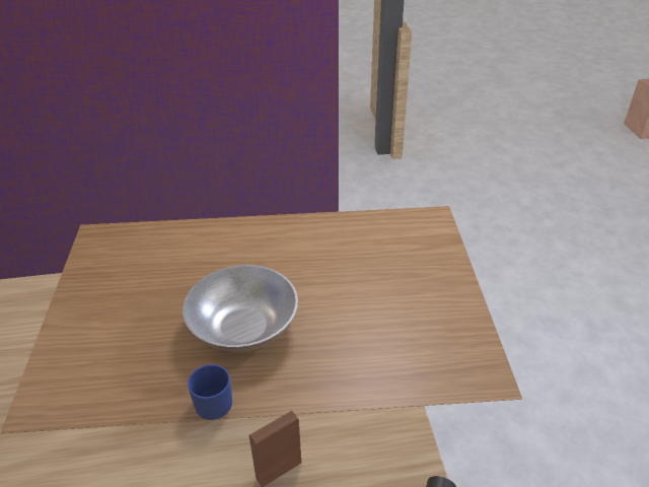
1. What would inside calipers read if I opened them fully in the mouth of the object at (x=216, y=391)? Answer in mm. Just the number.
44
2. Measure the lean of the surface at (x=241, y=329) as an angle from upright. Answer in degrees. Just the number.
90
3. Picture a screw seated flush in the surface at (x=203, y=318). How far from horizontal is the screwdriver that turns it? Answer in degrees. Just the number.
45
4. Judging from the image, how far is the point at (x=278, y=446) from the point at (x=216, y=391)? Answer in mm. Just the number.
146
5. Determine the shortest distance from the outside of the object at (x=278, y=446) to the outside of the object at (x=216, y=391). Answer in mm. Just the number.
87
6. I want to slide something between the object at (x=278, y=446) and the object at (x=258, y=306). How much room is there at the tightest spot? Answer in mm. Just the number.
129
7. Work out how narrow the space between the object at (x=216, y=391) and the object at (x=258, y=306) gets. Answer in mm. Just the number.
27
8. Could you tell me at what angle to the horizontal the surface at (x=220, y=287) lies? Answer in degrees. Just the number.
55
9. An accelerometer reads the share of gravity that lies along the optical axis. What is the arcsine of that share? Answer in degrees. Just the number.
40
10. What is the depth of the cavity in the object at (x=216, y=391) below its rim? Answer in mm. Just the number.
41
